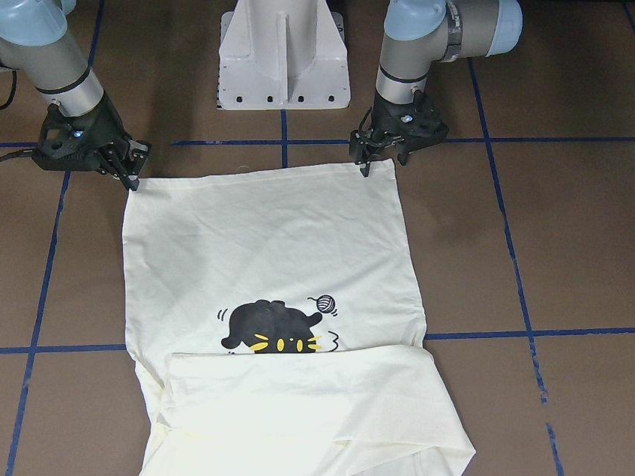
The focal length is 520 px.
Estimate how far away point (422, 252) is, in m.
0.916
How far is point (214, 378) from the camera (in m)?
0.800
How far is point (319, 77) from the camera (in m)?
1.059
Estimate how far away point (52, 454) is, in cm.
75.2
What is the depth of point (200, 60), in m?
1.077
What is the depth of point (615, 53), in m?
1.144
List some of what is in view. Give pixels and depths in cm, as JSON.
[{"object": "cream long sleeve cat shirt", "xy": [292, 387], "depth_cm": 79.8}]
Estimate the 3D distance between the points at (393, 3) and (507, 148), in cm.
44.2
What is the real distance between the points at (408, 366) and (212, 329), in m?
0.315
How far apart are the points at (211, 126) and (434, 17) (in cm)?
49.4
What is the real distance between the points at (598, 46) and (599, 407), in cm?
80.8
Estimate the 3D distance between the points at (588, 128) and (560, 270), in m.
0.346
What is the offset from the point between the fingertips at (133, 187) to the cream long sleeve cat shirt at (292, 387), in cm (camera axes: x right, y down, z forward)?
27.1, 32.2, -7.0
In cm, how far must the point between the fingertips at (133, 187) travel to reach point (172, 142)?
16.3
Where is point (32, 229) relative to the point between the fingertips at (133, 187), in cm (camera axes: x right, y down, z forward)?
-18.4, 6.9, 2.6
